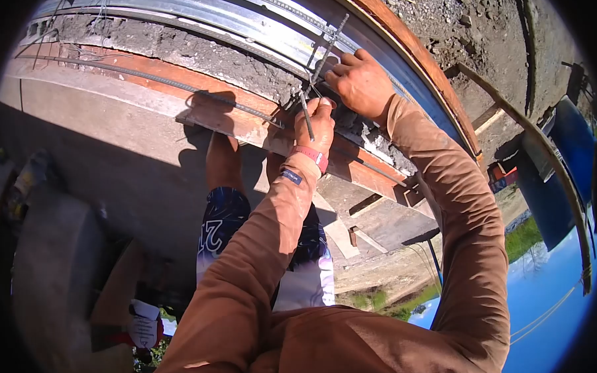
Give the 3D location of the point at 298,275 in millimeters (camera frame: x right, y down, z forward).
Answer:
(-1, 220, 476)

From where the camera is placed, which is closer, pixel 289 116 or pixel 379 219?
pixel 289 116

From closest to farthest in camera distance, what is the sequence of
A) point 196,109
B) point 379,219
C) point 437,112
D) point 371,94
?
point 371,94 < point 196,109 < point 437,112 < point 379,219

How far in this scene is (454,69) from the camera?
61.2cm

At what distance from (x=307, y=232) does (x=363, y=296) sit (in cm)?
810.8

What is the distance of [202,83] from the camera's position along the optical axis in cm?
36.2

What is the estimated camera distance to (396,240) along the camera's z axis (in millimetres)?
2216

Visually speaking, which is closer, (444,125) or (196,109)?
(196,109)

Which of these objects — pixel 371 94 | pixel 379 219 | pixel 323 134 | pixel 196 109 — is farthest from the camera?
pixel 379 219

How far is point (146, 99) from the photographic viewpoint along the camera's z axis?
0.317 meters

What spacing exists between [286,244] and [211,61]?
363 mm

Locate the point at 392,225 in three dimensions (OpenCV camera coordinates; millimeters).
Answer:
(962, 403, 1919)

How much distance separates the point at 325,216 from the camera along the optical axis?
1.616 m

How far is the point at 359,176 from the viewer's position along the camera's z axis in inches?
23.58

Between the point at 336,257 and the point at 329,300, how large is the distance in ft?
6.816

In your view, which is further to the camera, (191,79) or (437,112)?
(437,112)

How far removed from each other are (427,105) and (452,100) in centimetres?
8.7

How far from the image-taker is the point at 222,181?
1.619 ft

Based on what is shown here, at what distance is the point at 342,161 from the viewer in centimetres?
56.4

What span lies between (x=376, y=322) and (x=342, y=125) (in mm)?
398

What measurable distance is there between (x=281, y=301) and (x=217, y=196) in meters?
0.293

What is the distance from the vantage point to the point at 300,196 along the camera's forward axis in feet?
1.048

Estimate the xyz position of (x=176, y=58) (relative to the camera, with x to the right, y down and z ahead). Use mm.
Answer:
(-240, -255, 292)
